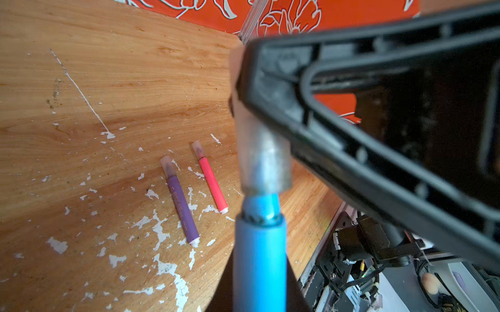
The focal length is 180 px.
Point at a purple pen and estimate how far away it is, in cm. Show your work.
Position in the image: (181, 205)
Opposite edges: (164, 156), (196, 246)
Span in pixels = sqrt((196 - 164)**2 + (246 - 156)**2) = 96 px
True span ~ 13.7 cm
Depth = focal length * true span / span in pixels = 180 * 13.7 / 96 = 25.7 cm
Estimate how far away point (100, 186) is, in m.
0.225
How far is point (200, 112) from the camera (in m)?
0.391
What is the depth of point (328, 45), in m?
0.041
